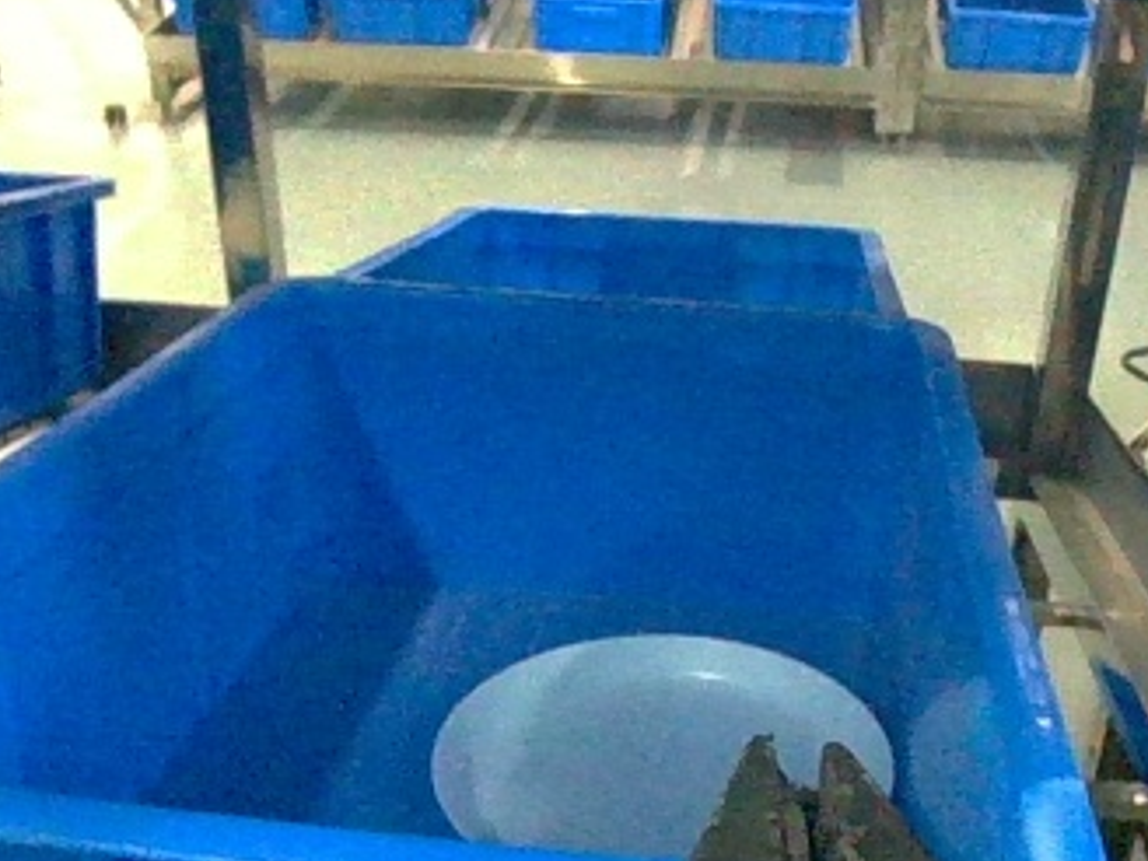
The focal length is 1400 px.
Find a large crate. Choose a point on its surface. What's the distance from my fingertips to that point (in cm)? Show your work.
Where the fingertips would meet: at (782, 792), depth ≈ 10.1 cm
Large crate: at (768, 264), depth ≈ 112.8 cm
Ahead = object depth − fingertip depth = 112.8 − 10.1 = 102.7 cm
Right of the fingertips ≈ 8.0 cm
Down from the fingertips ≈ -19.4 cm
Distance = √(ahead² + right² + down²) = √(102.7² + 8.0² + (-19.4)²) = 104.8 cm
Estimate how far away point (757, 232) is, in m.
1.13
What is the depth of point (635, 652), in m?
0.64
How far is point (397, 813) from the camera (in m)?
0.59
